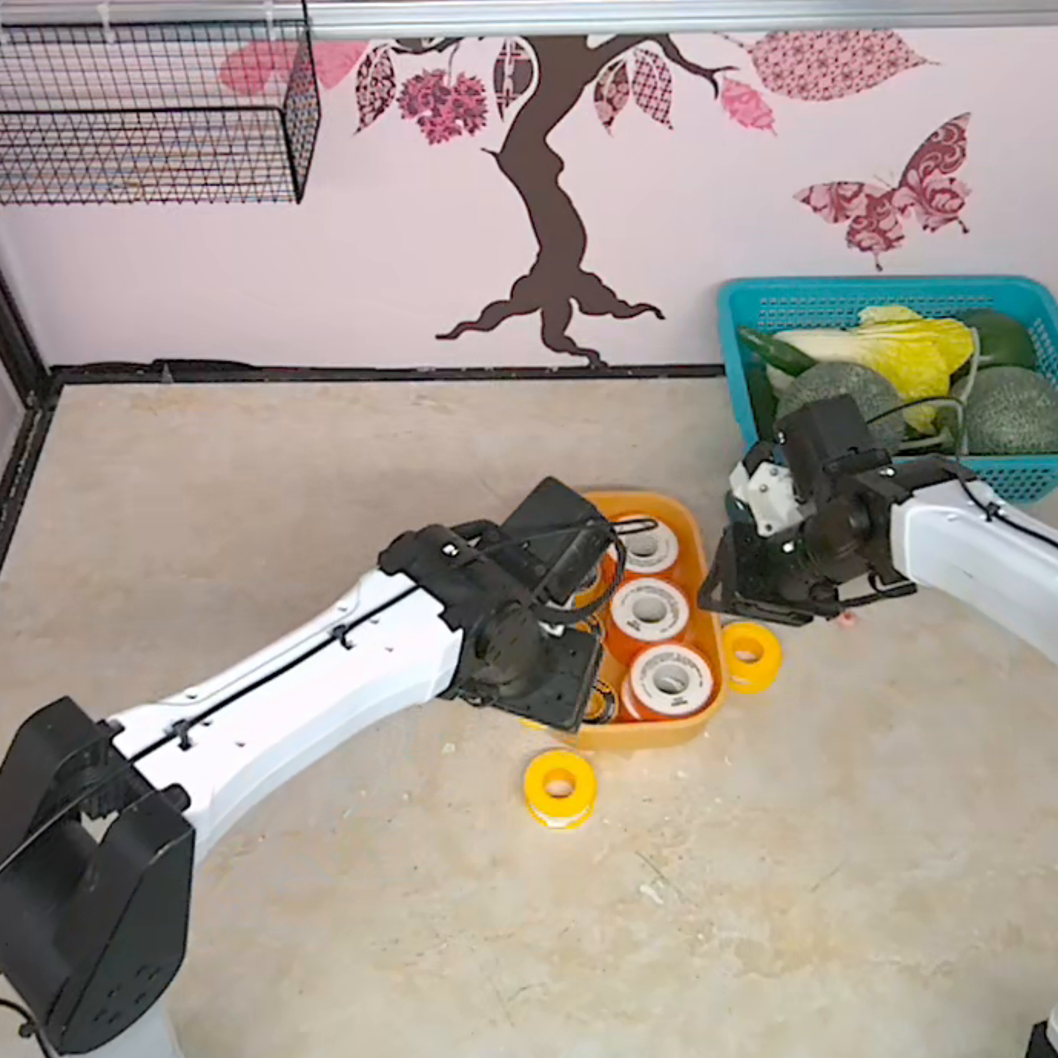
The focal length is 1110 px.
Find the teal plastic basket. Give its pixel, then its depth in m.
(780, 307), 1.193 m
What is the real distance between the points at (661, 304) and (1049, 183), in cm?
40.4
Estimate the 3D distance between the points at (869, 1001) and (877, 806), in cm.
15.5
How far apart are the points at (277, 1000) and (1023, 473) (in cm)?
80.1
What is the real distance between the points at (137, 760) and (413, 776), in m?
0.497
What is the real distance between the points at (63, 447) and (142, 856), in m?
0.831
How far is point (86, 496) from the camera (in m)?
1.127
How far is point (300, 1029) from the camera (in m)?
0.816
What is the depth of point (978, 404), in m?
1.056
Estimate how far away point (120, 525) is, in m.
1.116
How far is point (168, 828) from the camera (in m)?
0.445
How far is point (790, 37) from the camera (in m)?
1.003
